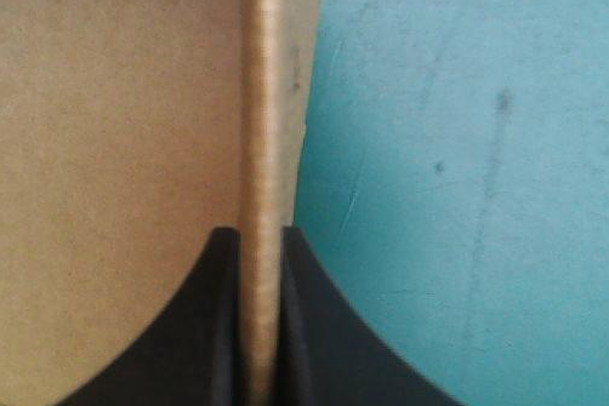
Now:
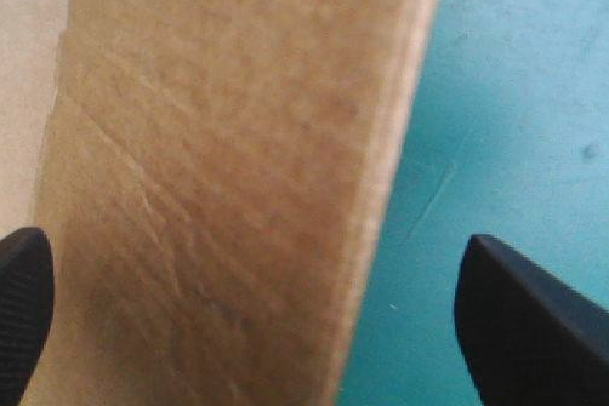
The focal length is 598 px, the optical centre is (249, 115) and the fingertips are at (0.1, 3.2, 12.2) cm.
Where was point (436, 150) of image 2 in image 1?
[344, 177]
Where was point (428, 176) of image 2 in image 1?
[342, 195]
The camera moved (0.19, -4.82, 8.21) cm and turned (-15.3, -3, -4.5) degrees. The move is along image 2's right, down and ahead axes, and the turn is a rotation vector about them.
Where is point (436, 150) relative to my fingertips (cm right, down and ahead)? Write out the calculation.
Match in image 1: (344, 177)
Lens distortion: small
Without the rotation = (344, 177) rotated by (15.3, 3, 4.5) degrees = (378, 25)
Parallax in y = 25 - 150 = -125 px
Pixels from centre = 25 - 115 = -90 px
Depth = (focal length · move down - pixels from centre · move ahead) / parallax = (598 · (-4.82) - (-90) · 8.21) / (-125) = (-2882.36 - (-738.9)) / (-125) = -2143.46 / (-125) = 17.1 cm
Right of the camera = (x - centre x) · depth / focal length = (436 - 249) · 17.1 / 598 = 5.3 cm
Down from the camera = (y - centre y) · depth / focal length = (150 - 115) · 17.1 / 598 = 1.0 cm
Offset = (right, down, depth) - fingertips = (5.3, 1.0, 17.1) - (0.1, 3.2, 12.2) = (5.2, -2.2, 4.9) cm
Is that point where the fingertips would close? no
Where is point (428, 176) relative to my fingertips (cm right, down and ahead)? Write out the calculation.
Match in image 1: (342, 195)
Lens distortion: small
Without the rotation = (342, 195) rotated by (15.3, 3, 4.5) degrees = (374, 43)
Parallax in y = 43 - 176 = -133 px
Pixels from centre = 43 - 115 = -72 px
Depth = (focal length · move down - pixels from centre · move ahead) / parallax = (598 · (-4.82) - (-72) · 8.21) / (-133) = (-2882.36 - (-591.12)) / (-133) = -2291.24 / (-133) = 17.2 cm
Right of the camera = (x - centre x) · depth / focal length = (428 - 249) · 17.2 / 598 = 5.1 cm
Down from the camera = (y - centre y) · depth / focal length = (176 - 115) · 17.2 / 598 = 1.8 cm
Offset = (right, down, depth) - fingertips = (5.1, 1.8, 17.2) - (0.1, 3.2, 12.2) = (5.0, -1.4, 5.0) cm
Is that point where the fingertips would close? no
